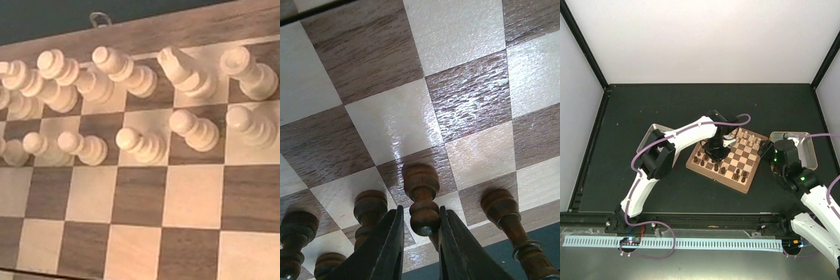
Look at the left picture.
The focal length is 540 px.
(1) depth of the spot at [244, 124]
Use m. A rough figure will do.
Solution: 0.22 metres
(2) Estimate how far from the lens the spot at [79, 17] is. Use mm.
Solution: 367 millimetres
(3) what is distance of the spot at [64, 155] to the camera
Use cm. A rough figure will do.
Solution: 30 centimetres
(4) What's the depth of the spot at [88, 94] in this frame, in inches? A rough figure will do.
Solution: 12 inches
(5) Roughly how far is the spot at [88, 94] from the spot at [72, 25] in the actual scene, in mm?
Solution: 93 millimetres
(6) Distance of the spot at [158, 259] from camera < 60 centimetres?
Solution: yes
